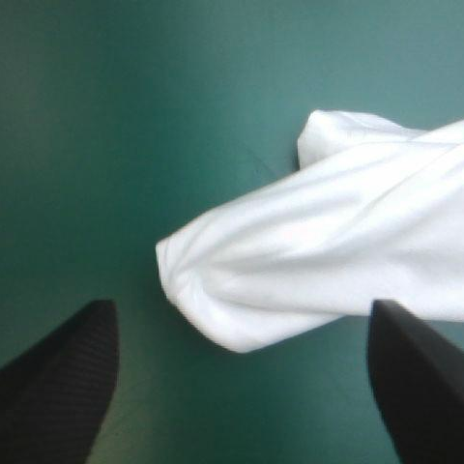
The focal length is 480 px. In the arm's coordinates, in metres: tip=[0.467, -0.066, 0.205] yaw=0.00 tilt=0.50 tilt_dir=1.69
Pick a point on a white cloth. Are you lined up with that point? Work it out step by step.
White cloth: pixel (433, 221)
Where the gripper would land: (259, 306)
Gap right in the picture ≈ 0.081 m
Gap up in the picture ≈ 0.036 m
Picture right, in the arm's axes = (cos(yaw), sin(yaw)) = (cos(0.00), sin(0.00)) = (1.000, 0.000)
Picture up, in the arm's axes = (-sin(yaw), cos(yaw)) = (0.000, 1.000)
Move = gap right * picture right + gap up * picture up = 0.081 * (1.000, 0.000) + 0.036 * (0.000, 1.000) = (0.081, 0.036) m
Target = tip + move = (0.467, -0.066) + (0.081, 0.036) = (0.548, -0.030) m
Length of the move = sqrt(0.081^2 + 0.036^2) = 0.089 m
Lined up (within 0.02 m)? 0.089 >= 0.02, so no
